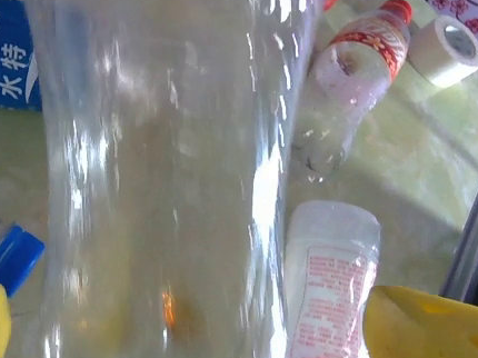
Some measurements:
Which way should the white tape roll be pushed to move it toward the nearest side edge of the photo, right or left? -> right
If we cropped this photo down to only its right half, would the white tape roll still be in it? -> yes
